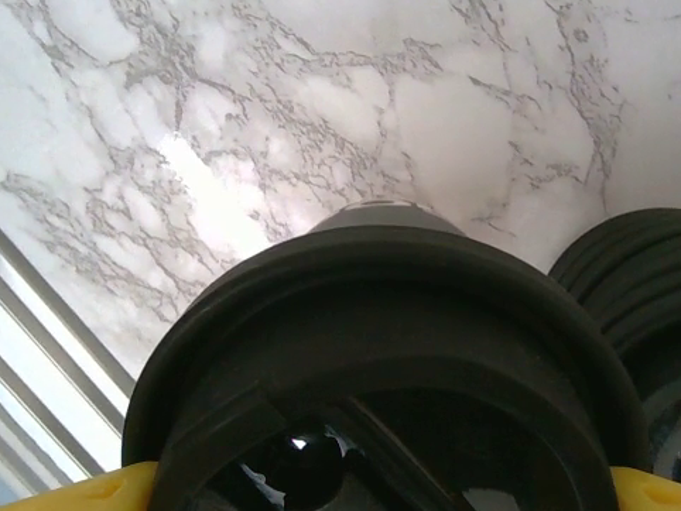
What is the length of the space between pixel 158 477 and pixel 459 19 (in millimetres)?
185

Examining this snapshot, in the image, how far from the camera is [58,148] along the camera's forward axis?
0.791 feet

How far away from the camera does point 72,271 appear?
25.4cm

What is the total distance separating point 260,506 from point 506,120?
173mm

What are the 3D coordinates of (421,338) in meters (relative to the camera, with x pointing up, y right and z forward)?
(-0.011, 0.010, 0.070)

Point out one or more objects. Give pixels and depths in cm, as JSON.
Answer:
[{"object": "round black lid", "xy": [379, 305], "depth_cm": 7.7}]

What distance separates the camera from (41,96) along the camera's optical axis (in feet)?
0.778

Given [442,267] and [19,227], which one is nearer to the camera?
[442,267]

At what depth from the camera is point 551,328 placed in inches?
3.19

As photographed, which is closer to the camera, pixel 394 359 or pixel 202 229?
pixel 394 359

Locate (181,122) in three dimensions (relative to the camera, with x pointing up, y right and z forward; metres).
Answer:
(0.053, -0.063, 0.229)

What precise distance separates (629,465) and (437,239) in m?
0.050

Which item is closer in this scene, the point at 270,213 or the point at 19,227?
the point at 270,213

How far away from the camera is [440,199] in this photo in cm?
21.8

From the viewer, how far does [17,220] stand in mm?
252

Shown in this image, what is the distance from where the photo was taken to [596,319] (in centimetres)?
15.6

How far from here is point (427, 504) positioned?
0.076 m

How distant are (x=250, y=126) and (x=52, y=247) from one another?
0.349 feet
